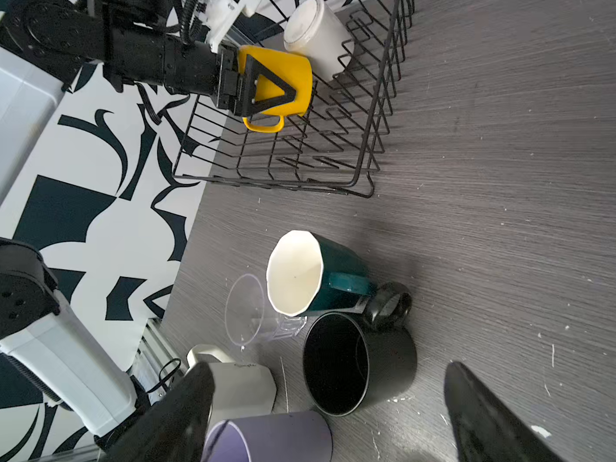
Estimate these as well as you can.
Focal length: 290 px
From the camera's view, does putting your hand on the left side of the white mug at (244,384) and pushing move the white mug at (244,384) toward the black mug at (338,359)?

yes

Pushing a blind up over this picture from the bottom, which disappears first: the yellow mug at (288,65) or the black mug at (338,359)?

the black mug

